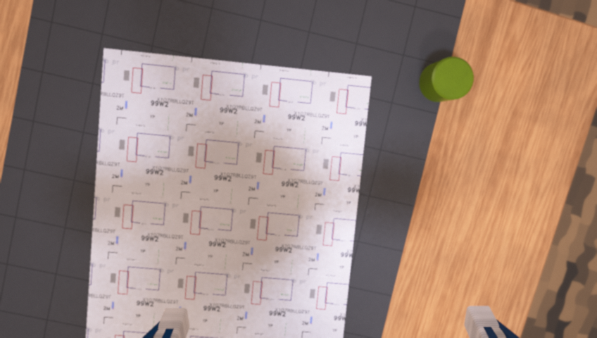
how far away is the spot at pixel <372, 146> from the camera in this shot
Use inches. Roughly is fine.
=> 15
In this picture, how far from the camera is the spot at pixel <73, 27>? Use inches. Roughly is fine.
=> 14
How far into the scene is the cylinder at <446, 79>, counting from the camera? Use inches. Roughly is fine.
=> 13
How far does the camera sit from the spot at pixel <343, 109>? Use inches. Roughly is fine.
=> 15
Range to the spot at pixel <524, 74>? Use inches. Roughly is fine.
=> 15
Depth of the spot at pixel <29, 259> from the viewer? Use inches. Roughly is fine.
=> 14
